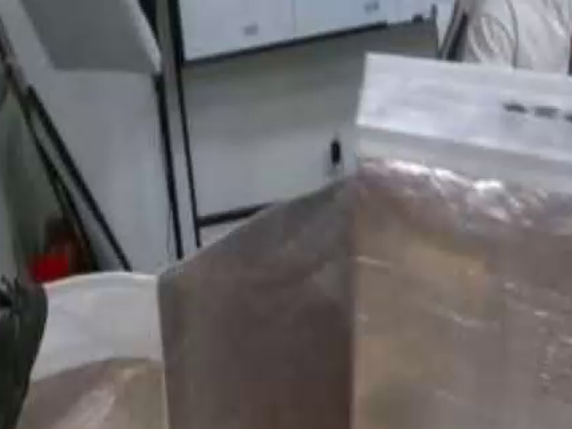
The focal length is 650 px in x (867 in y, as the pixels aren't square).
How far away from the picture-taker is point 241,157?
9.418 ft

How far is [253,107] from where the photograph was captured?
2.835 metres

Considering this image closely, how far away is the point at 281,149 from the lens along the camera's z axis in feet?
9.553

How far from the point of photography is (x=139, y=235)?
2813 millimetres

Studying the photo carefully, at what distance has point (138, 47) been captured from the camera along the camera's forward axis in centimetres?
159.3

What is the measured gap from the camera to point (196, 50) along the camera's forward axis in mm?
2568

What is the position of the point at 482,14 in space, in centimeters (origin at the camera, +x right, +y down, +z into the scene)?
(52.7, -39.8, 181.7)

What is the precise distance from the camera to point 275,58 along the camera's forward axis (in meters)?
2.814

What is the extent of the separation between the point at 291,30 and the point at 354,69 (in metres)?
0.387

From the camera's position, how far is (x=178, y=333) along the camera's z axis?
25.7cm

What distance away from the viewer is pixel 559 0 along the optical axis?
70.31 inches

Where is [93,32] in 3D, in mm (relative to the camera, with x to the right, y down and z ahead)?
(-490, -341, 1672)

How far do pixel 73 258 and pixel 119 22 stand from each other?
1148mm

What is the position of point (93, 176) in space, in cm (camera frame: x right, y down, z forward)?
(-80.6, -11.4, 270.6)
